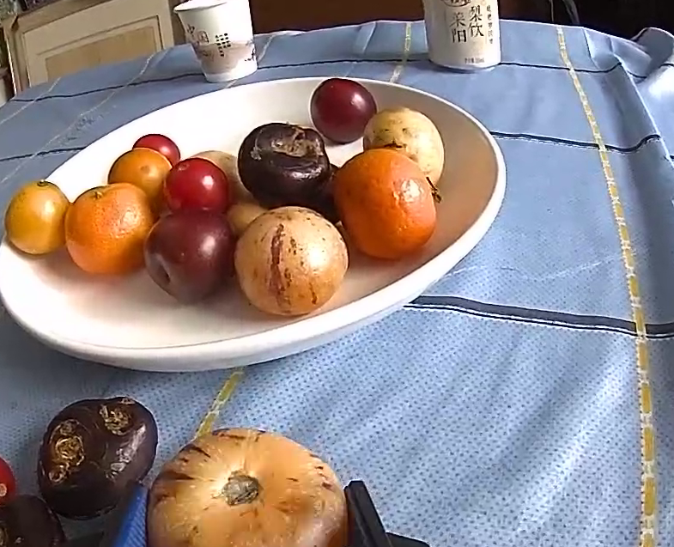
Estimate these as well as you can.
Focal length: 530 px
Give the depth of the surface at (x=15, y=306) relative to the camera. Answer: About 8in
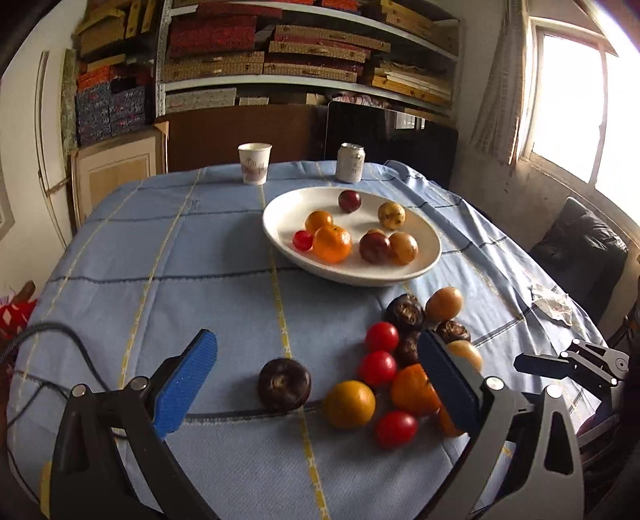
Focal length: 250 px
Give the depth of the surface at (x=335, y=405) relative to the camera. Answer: About 6in
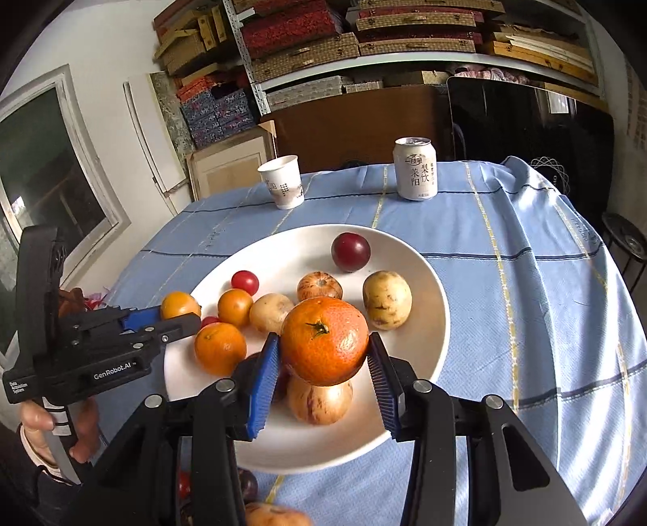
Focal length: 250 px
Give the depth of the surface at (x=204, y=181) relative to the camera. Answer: About 52in
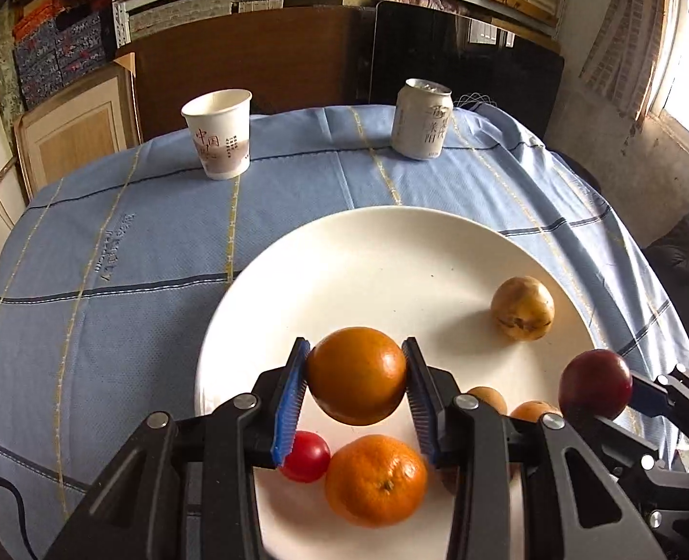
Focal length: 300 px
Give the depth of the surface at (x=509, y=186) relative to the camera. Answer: About 12in
